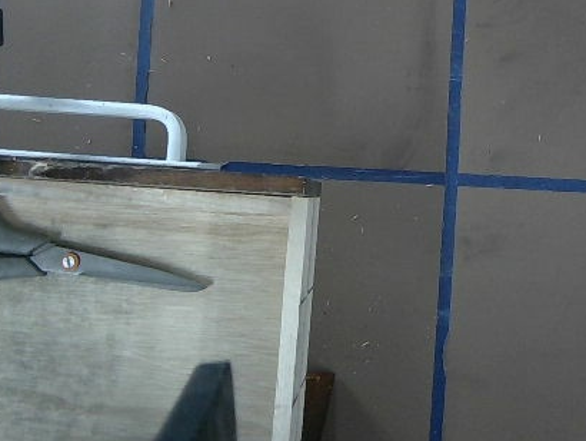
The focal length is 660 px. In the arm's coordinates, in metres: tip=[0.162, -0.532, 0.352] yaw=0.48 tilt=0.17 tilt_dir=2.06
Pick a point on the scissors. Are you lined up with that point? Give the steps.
Scissors: pixel (15, 254)
Spot straight below the gripper: (404, 241)
Gap right in the picture ≈ -0.232 m
Gap up in the picture ≈ 0.010 m
Picture right, in the arm's axes = (cos(yaw), sin(yaw)) = (cos(0.48), sin(0.48)) = (0.887, 0.462)
Picture up, in the arm's axes = (-sin(yaw), cos(yaw)) = (-0.462, 0.887)
Move = gap right · picture right + gap up · picture up = -0.232 · (0.887, 0.462) + 0.010 · (-0.462, 0.887) = (-0.210, -0.098) m
Target = tip + move = (0.162, -0.532) + (-0.210, -0.098) = (-0.048, -0.630) m
Distance to move = √((-0.210)² + (-0.098)²) = 0.232 m
Lined up (within 0.02 m)? 0.232 ≥ 0.02, so no
